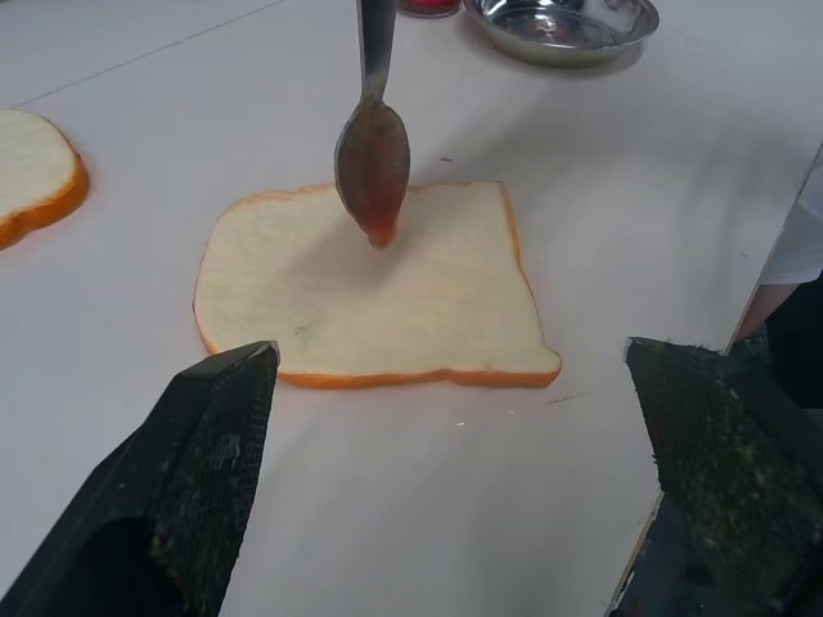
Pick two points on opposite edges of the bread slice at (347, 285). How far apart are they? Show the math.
Real size ≈ 13.4 cm
Opposite edges: (196, 285), (527, 285)
Size in pixels = 527 − 196 = 331 px
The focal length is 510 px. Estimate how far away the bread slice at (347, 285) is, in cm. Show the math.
Distance = focal length × real size ÷ size in pixels = 510 × 13.4 ÷ 331 = 20.6 cm
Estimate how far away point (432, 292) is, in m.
0.206
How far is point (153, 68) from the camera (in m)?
0.320
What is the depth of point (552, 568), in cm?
15.3
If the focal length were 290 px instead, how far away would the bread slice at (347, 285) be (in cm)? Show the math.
Distance = focal length × real size ÷ size in pixels = 290 × 13.4 ÷ 331 = 11.7 cm
